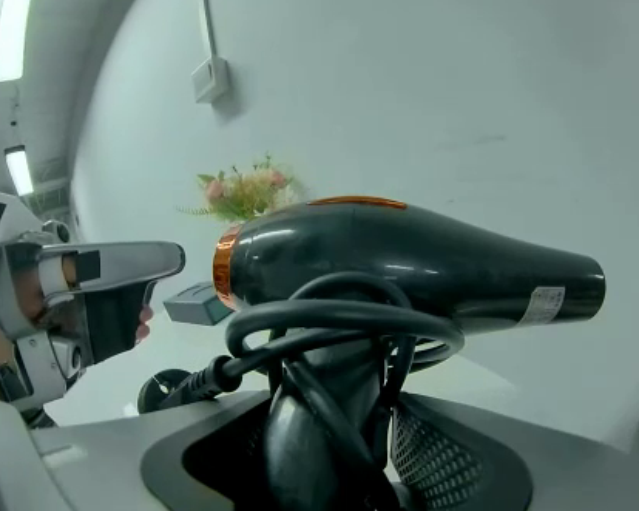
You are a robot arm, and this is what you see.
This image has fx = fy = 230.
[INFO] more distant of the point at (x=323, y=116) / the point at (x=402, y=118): the point at (x=323, y=116)
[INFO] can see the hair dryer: 1
